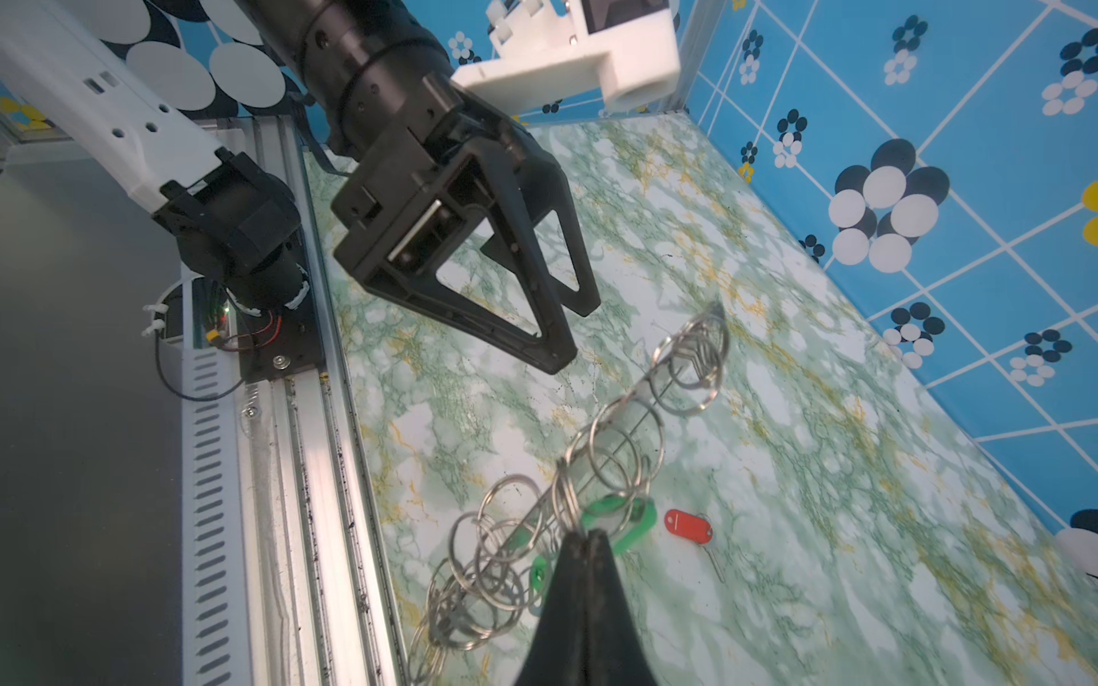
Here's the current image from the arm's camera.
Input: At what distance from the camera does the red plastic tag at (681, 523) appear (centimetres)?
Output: About 38.9cm.
